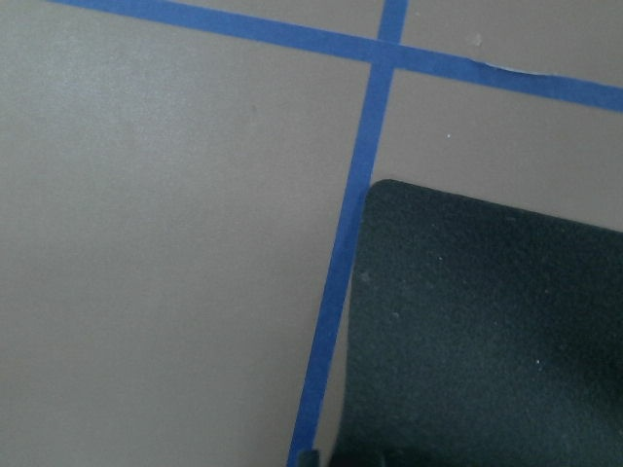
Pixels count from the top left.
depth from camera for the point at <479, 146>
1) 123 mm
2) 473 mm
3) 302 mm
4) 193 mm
4) 193 mm
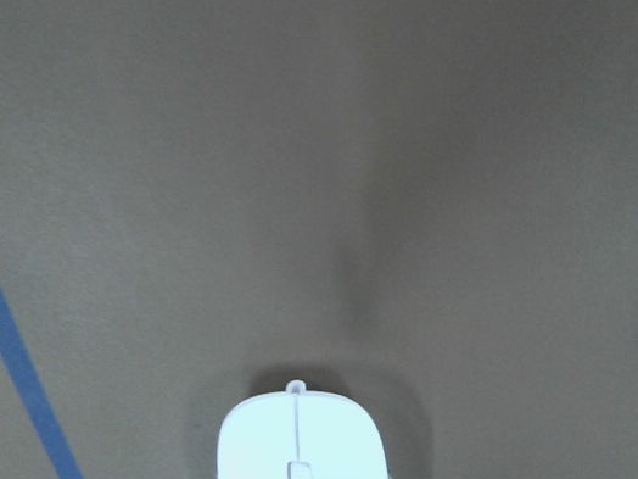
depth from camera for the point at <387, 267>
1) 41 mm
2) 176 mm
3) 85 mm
2) 176 mm
